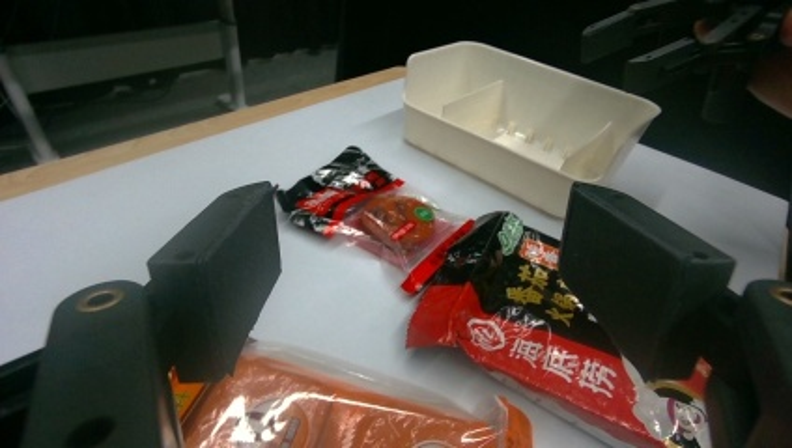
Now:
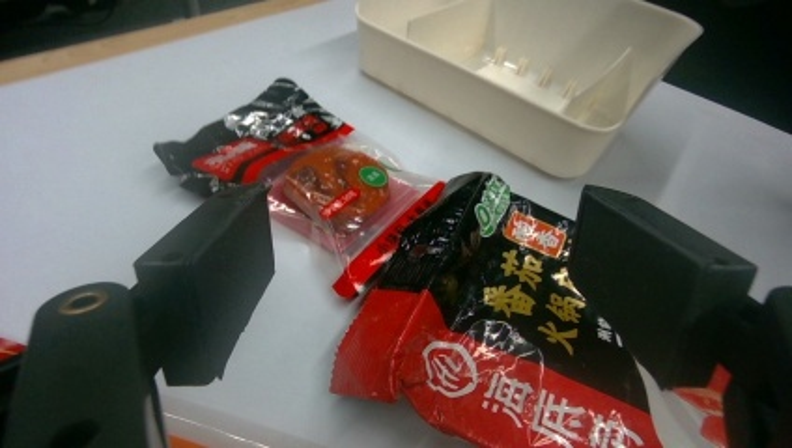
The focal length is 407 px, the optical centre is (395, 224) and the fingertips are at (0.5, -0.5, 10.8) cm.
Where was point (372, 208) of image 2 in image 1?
[424, 235]
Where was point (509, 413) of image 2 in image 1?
[527, 360]
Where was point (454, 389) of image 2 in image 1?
[490, 347]
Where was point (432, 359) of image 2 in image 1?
[473, 329]
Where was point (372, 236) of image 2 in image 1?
[424, 255]
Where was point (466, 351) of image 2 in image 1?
[496, 326]
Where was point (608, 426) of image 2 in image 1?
[593, 366]
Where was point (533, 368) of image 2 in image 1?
[543, 334]
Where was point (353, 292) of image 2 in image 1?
[415, 290]
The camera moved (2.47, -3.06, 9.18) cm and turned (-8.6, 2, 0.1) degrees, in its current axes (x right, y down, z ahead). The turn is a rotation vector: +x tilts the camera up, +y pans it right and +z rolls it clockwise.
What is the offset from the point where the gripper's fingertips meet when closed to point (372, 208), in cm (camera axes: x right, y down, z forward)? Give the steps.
Same point in image 1: (424, 235)
Lens distortion: small
With the camera's turn undone = (424, 235) rotated by (8.6, -2, -0.1) degrees = (410, 174)
Shift in x = 410 - 372 = 38 px
Pixels from centre = 410 - 395 = 15 px
Depth = (focal length * move right - pixels from centre * move ahead) / shift = (407 * 2.47 - 15 * 9.18) / 38 = (1005.29 - 137.7) / 38 = 867.59 / 38 = 22.8 cm
Right of the camera = (x - centre x) * depth / focal length = (372 - 395) * 22.8 / 407 = -1.3 cm
Down from the camera = (y - centre y) * depth / focal length = (208 - 224) * 22.8 / 407 = -0.9 cm
Offset = (right, down, depth) - fingertips = (-1.3, -0.9, 22.8) - (0.5, -0.5, 10.8) = (-1.8, -0.4, 12.0) cm
Would closing now pinch that exact spot? no
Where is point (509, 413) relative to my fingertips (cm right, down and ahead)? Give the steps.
Same point in image 1: (527, 360)
Lens distortion: small
With the camera's turn undone = (527, 360) rotated by (8.6, -2, -0.1) degrees = (507, 294)
Shift in y = 294 - 413 = -119 px
Pixels from centre = 294 - 224 = 70 px
Depth = (focal length * move down - pixels from centre * move ahead) / shift = (407 * (-3.06) - 70 * 9.18) / (-119) = (-1245.42 - 642.6) / (-119) = -1888.02 / (-119) = 15.9 cm
Right of the camera = (x - centre x) * depth / focal length = (509 - 395) * 15.9 / 407 = 4.5 cm
Down from the camera = (y - centre y) * depth / focal length = (413 - 224) * 15.9 / 407 = 7.4 cm
Offset = (right, down, depth) - fingertips = (4.5, 7.4, 15.9) - (0.5, -0.5, 10.8) = (4.0, 7.9, 5.1) cm
Would closing now pinch that exact spot? no
